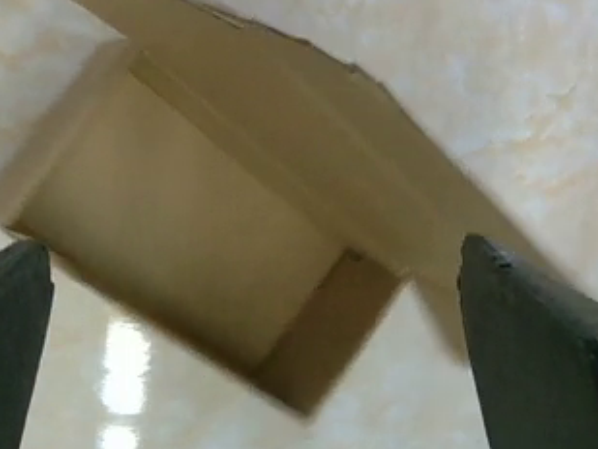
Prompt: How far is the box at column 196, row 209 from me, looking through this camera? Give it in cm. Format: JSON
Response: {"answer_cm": 38.3}

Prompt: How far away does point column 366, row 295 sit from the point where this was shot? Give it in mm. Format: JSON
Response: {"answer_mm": 398}

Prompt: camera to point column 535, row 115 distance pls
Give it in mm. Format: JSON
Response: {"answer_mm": 491}

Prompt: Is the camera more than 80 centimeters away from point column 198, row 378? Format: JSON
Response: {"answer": false}

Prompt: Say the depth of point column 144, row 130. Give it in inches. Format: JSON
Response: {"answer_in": 14.2}

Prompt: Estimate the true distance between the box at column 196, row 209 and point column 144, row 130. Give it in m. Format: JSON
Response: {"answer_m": 0.050}

